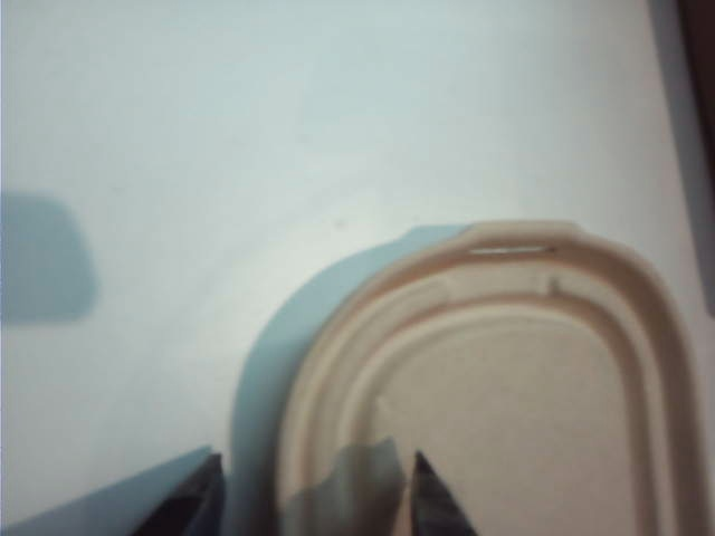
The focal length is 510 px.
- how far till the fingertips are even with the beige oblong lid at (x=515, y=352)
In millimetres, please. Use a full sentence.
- The axial distance from the jaws to the beige oblong lid at (x=515, y=352) is 41 mm.
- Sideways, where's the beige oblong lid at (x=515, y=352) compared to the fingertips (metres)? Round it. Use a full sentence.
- The lateral move that lines the hand up with the beige oblong lid at (x=515, y=352) is 0.05 m to the right.
